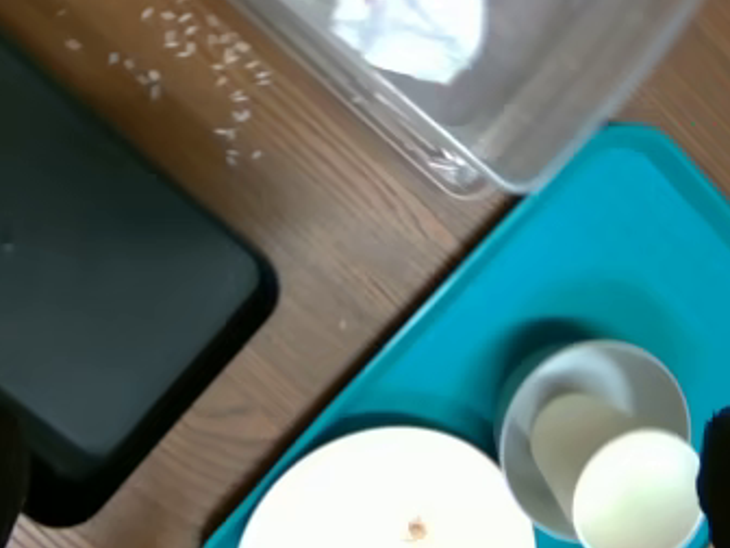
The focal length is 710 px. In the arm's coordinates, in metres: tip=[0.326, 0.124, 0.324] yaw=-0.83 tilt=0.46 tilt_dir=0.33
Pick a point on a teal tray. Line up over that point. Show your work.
Teal tray: pixel (622, 257)
Where the gripper would land: (257, 218)
Error right in the picture: about 0.235 m
Error up in the picture: about -0.026 m
Picture right, in the arm's axes = (cos(yaw), sin(yaw)) = (cos(-0.83), sin(-0.83)) = (0.675, -0.738)
Picture up, in the arm's axes = (-sin(yaw), cos(yaw)) = (0.738, 0.675)
Move = error right * picture right + error up * picture up = 0.235 * (0.675, -0.738) + (-0.026) * (0.738, 0.675) = (0.139, -0.191) m
New position = tip + move = (0.326, 0.124) + (0.139, -0.191) = (0.465, -0.067) m
Distance to move = sqrt(0.139^2 + (-0.191)^2) = 0.236 m
Lined up already (within 0.02 m)? 0.236 >= 0.02, so no
